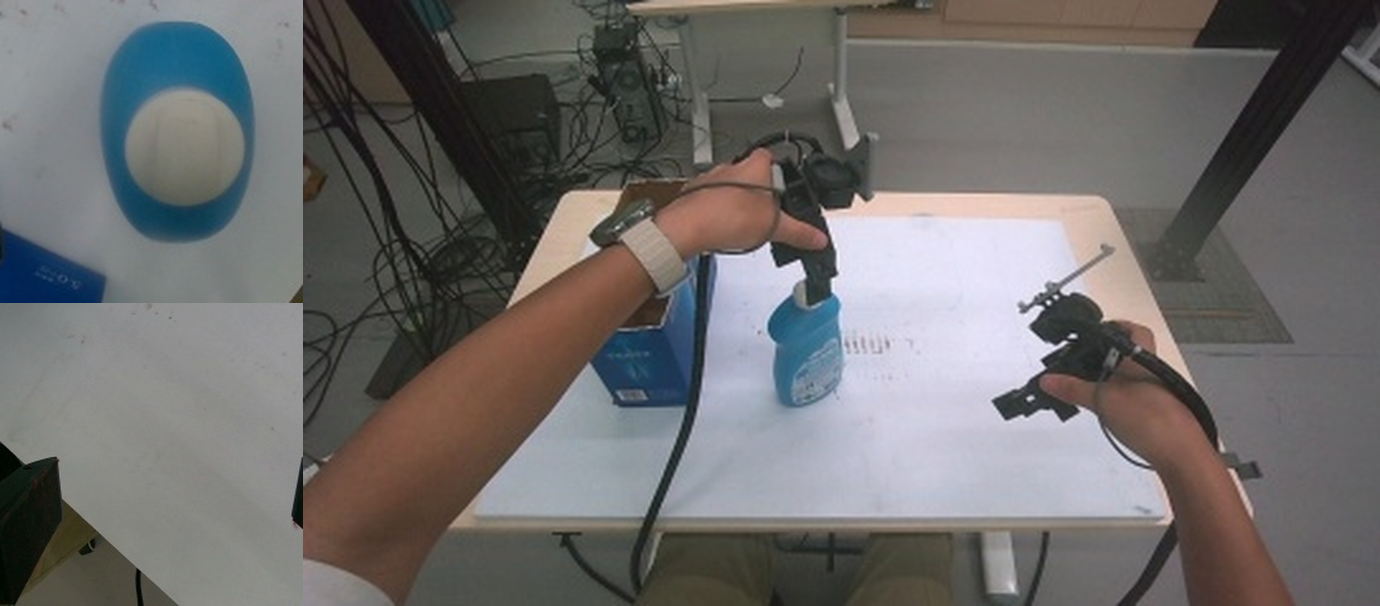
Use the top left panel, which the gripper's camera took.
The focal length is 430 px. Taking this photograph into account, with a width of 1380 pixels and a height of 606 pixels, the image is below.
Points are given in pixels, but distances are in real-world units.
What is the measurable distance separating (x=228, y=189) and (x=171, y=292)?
0.799 feet

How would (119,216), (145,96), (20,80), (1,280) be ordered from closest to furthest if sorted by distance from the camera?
(145,96) < (1,280) < (20,80) < (119,216)

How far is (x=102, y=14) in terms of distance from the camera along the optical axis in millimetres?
290

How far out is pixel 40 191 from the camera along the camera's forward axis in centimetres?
32.0

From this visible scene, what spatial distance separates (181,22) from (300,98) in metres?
0.099

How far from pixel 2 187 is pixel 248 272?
20.2cm

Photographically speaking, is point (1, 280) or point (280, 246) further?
point (280, 246)

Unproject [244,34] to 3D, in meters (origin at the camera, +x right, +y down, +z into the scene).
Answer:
(0.063, -0.080, 0.295)

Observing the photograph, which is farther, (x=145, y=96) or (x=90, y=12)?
(x=90, y=12)

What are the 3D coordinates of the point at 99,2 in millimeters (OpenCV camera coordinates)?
(-35, -100, 288)

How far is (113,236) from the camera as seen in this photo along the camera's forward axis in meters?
0.331

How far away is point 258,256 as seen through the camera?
1.111ft

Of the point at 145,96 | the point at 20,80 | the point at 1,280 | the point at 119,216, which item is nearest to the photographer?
the point at 145,96

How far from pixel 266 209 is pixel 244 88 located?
0.095m

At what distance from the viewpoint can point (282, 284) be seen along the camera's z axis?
1.133 feet

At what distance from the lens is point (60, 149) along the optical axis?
1.025ft

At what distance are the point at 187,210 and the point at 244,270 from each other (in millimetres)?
237

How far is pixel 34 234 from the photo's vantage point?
32.8 centimetres

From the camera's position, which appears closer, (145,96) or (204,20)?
(145,96)

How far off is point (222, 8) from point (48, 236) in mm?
209

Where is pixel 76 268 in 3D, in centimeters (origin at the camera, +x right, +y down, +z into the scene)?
(-5.8, 9.0, 32.7)

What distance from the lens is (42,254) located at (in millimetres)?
322

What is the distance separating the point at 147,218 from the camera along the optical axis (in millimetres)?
141
